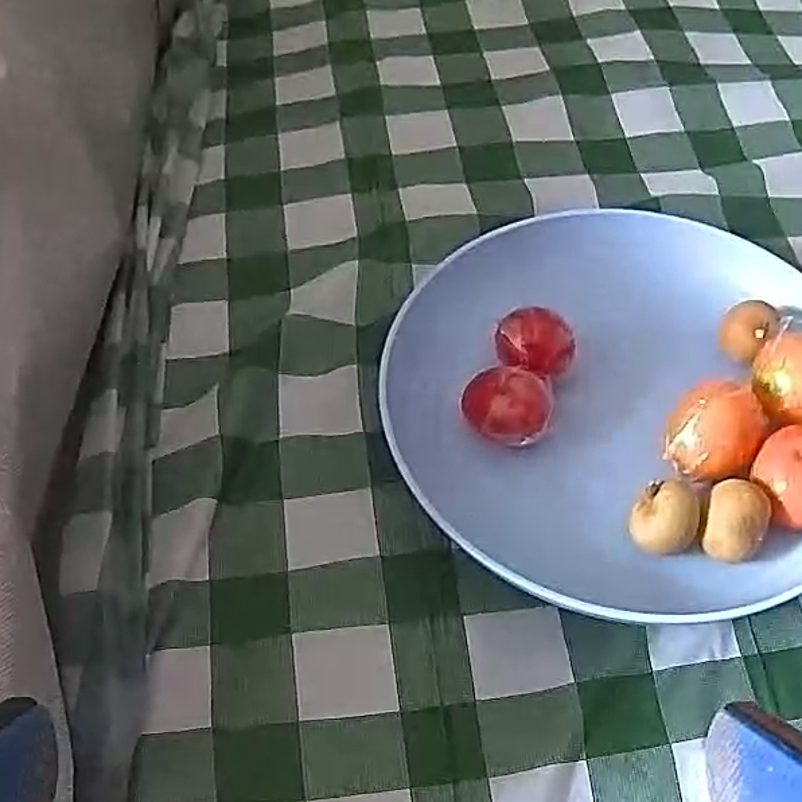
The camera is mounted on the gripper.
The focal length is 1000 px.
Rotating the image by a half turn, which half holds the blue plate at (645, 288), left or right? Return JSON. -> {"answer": "left"}
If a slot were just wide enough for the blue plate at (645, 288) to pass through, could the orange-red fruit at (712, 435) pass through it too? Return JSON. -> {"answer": "yes"}
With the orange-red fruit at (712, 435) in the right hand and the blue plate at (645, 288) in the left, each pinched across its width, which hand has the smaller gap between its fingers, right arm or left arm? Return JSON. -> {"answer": "right arm"}
